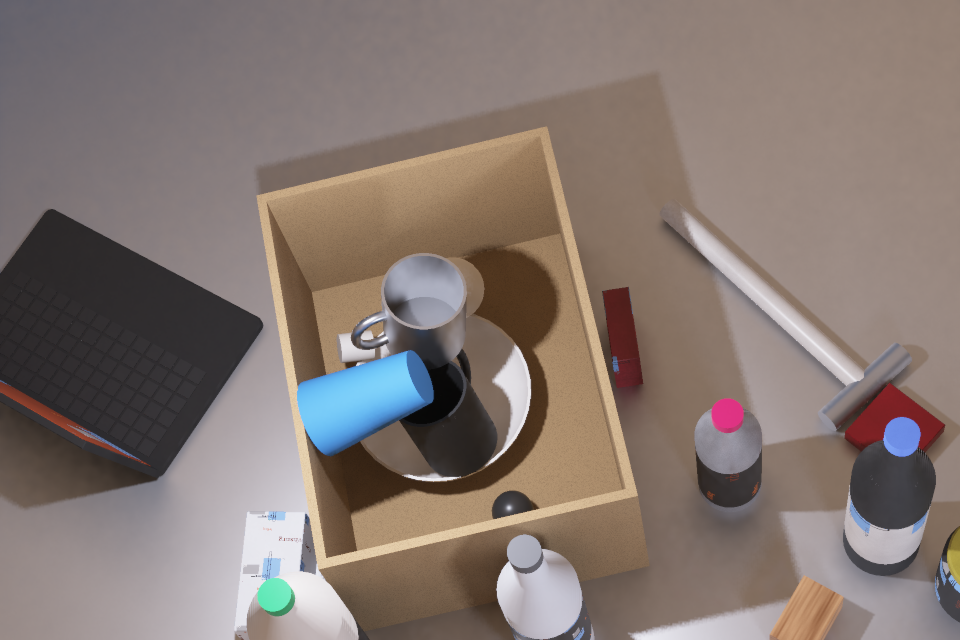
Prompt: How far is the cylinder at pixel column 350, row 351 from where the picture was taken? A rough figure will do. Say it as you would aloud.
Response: one hundred ninety-seven centimetres

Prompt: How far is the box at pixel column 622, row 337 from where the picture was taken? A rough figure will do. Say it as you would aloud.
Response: one hundred ninety-five centimetres

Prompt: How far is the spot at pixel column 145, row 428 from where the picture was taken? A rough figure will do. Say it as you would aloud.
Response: two hundred five centimetres

